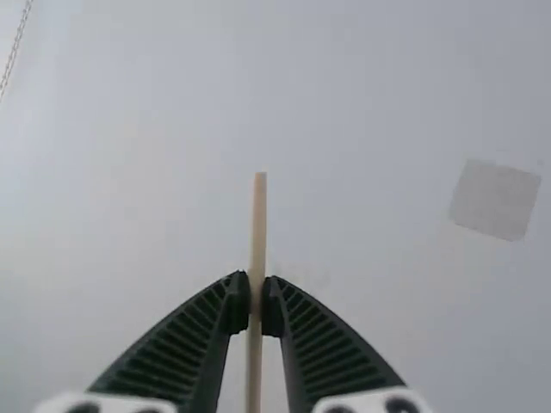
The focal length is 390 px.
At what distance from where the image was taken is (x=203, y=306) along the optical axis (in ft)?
0.338

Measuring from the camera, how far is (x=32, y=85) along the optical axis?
1.402 ft

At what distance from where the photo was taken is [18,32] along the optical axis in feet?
1.451

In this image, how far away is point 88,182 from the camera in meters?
0.398

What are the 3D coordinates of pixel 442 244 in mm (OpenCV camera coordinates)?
(127, 30, 314)

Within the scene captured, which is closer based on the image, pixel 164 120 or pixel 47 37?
pixel 164 120

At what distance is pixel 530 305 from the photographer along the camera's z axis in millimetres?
294

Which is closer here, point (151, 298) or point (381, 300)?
point (381, 300)

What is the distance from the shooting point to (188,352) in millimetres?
88

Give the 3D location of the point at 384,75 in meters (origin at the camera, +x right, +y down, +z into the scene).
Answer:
(0.087, -0.115, 0.338)

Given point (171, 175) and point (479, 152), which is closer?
point (479, 152)

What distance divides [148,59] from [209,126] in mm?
102

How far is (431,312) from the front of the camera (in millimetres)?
311

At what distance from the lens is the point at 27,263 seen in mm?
407

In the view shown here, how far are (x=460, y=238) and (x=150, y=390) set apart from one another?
0.940 ft

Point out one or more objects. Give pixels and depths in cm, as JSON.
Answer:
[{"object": "pale wall", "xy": [387, 103], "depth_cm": 33.5}]

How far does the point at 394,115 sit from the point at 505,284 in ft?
0.526

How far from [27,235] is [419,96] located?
16.23 inches
